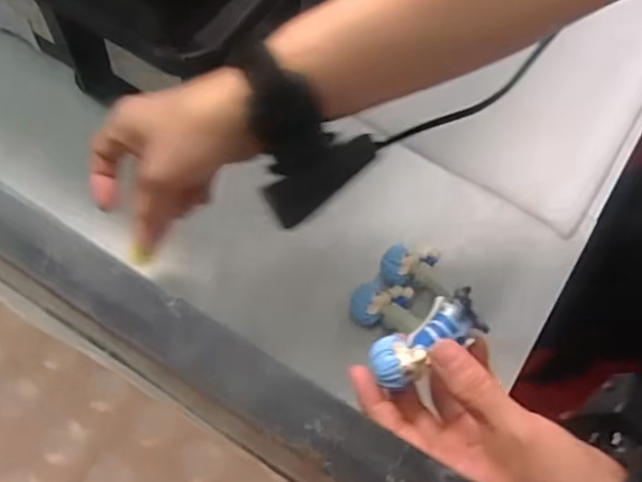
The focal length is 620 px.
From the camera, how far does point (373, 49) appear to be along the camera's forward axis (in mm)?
313

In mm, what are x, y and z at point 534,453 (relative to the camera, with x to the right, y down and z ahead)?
(92, 92, 272)

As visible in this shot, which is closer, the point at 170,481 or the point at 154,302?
the point at 154,302

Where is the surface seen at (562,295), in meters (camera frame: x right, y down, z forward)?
(0.172, 0.038, 0.447)

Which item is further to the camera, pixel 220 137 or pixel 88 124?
pixel 88 124

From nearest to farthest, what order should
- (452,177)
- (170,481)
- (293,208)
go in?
(170,481) → (293,208) → (452,177)

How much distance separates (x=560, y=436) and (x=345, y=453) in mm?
141

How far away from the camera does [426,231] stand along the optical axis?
464 mm

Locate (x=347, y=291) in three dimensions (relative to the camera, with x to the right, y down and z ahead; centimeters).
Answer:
(1.9, 3.6, 44.8)

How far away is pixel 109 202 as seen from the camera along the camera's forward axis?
36.6 cm

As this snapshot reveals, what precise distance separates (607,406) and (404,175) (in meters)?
0.22

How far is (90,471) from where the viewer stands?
0.940ft

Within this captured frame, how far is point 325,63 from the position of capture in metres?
0.31

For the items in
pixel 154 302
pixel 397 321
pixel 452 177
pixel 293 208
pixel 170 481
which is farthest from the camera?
pixel 452 177

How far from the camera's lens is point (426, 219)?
1.533 ft

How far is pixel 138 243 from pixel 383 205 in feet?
0.62

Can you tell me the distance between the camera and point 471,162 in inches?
19.54

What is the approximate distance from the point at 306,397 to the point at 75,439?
15.6 cm

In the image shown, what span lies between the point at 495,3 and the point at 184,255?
0.26 m

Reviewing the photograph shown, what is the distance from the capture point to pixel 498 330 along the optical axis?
436 millimetres

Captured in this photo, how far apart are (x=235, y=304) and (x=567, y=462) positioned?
24.0cm

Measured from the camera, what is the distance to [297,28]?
30.9 cm
